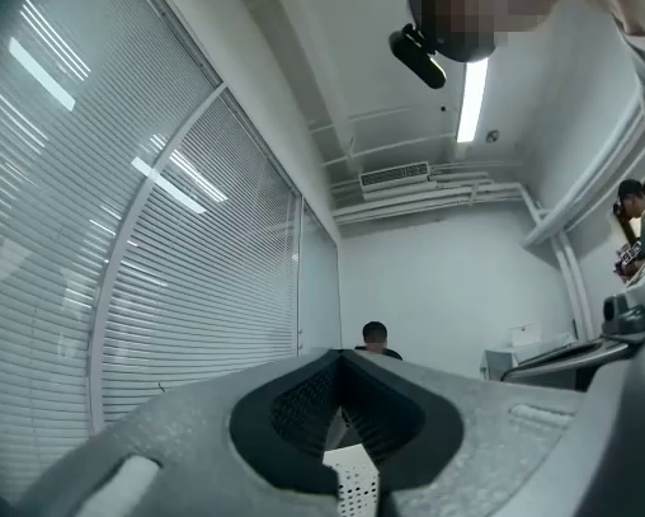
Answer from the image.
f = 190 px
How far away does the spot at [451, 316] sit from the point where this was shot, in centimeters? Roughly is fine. 197 centimeters
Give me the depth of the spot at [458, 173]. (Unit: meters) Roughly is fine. 2.13 meters
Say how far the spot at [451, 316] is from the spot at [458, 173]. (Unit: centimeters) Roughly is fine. 196 centimeters
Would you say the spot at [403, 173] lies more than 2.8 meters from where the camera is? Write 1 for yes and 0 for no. 0
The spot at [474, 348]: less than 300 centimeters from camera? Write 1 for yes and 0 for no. 1
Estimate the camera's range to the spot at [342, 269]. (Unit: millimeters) 2665 millimeters
